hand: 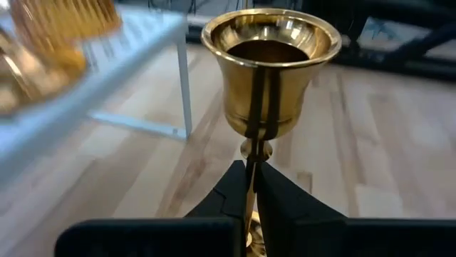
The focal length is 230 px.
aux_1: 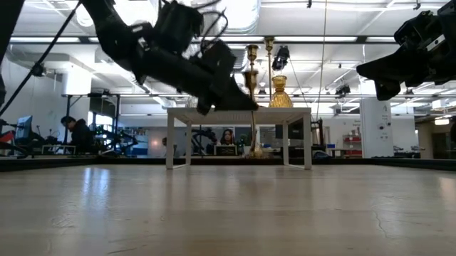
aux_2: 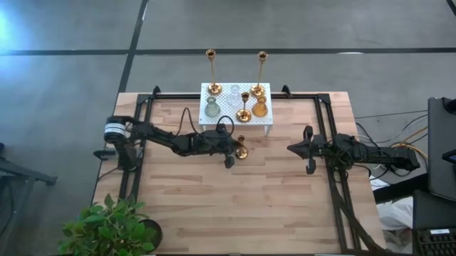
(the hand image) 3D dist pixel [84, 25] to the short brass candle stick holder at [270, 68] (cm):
14.2
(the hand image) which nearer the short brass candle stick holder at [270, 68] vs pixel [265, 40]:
short brass candle stick holder at [270, 68]
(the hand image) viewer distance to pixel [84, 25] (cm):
14.8
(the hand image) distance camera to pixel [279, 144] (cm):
27.9
